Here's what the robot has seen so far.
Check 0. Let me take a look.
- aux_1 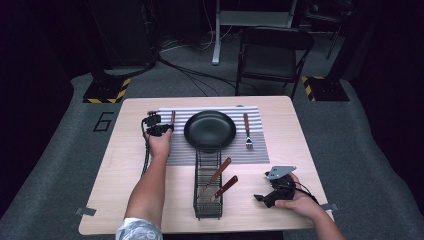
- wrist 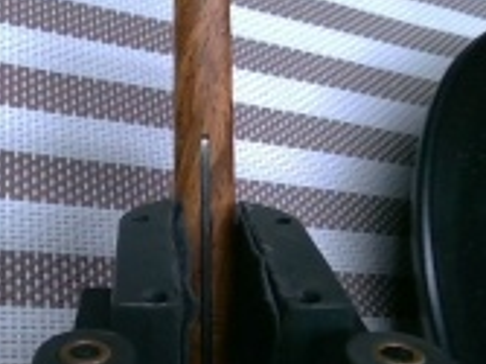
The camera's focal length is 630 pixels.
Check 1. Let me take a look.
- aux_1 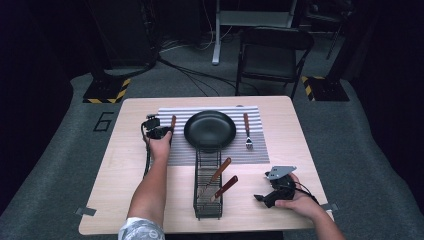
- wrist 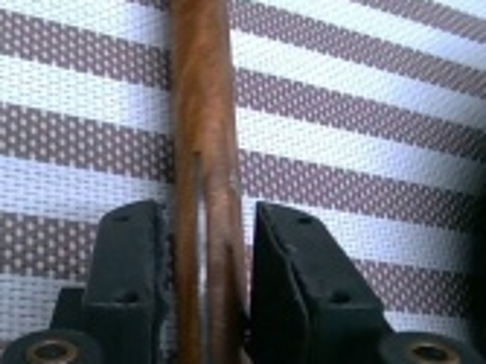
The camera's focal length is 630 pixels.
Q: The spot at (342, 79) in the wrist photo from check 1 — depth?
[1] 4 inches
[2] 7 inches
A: [2]
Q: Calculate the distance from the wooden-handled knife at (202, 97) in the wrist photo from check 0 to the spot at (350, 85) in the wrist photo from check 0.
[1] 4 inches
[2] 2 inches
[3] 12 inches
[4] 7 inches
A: [1]
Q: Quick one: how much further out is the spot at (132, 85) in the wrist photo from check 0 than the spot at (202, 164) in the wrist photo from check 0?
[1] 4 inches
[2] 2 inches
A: [2]
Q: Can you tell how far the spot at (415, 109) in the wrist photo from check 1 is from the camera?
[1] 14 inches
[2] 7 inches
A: [2]
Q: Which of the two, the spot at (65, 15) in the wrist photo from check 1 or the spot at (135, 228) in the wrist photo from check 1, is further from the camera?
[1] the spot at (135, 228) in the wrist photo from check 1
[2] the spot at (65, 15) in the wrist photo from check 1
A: [2]
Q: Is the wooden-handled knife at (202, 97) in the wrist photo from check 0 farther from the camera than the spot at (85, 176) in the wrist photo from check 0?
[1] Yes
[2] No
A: [2]
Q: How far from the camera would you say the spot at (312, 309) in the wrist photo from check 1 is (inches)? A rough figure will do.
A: 3 inches
